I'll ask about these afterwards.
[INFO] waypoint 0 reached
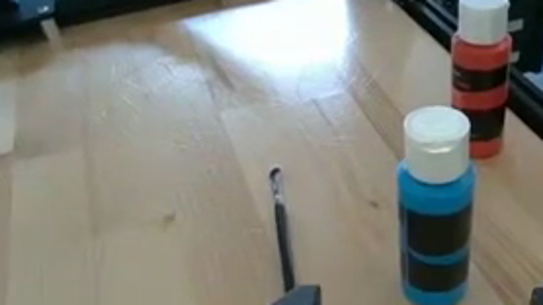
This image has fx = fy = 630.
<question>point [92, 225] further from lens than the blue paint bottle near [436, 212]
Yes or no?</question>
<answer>Yes</answer>
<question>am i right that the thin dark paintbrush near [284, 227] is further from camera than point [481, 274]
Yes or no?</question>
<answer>Yes</answer>
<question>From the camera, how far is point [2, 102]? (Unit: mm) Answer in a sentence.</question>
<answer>It's about 524 millimetres away.</answer>
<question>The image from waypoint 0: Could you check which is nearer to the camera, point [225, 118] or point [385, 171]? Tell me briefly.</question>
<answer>Looks like point [385, 171].</answer>
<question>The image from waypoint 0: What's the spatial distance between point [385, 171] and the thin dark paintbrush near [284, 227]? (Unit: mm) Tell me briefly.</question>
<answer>Estimated: 78 millimetres.</answer>
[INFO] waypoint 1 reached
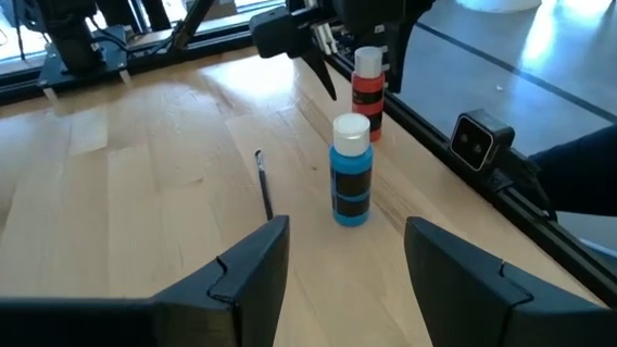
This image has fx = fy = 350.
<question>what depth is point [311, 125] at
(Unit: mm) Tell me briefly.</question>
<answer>Depth: 430 millimetres.</answer>
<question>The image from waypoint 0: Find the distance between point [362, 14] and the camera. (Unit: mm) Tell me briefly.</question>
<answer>About 571 millimetres.</answer>
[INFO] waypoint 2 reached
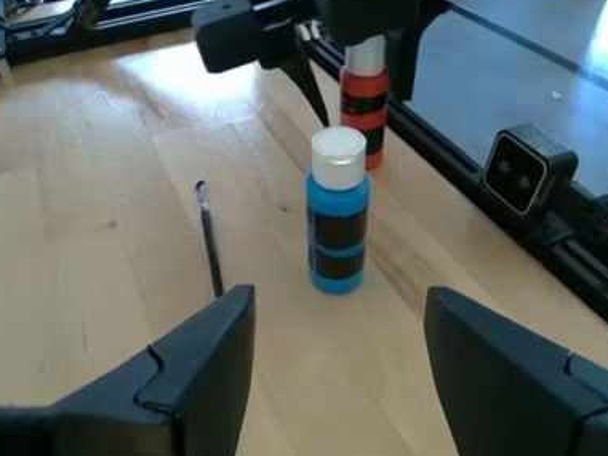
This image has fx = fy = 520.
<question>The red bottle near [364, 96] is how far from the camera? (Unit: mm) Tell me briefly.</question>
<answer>Roughly 357 millimetres.</answer>
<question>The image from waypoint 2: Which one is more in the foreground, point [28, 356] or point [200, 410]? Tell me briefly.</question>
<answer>Point [200, 410].</answer>
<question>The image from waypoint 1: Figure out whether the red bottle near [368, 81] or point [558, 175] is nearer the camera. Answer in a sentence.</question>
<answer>The red bottle near [368, 81] is in front.</answer>
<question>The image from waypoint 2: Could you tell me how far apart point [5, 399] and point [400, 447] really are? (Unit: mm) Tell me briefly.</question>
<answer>roughly 203 millimetres</answer>
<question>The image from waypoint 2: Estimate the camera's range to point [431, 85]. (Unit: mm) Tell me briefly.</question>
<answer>Close to 2094 millimetres.</answer>
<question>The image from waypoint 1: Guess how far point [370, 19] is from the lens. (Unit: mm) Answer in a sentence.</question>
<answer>Point [370, 19] sits about 267 millimetres away.</answer>
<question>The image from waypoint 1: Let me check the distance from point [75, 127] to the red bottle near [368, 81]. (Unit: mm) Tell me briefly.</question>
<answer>About 385 millimetres, straight-line.</answer>
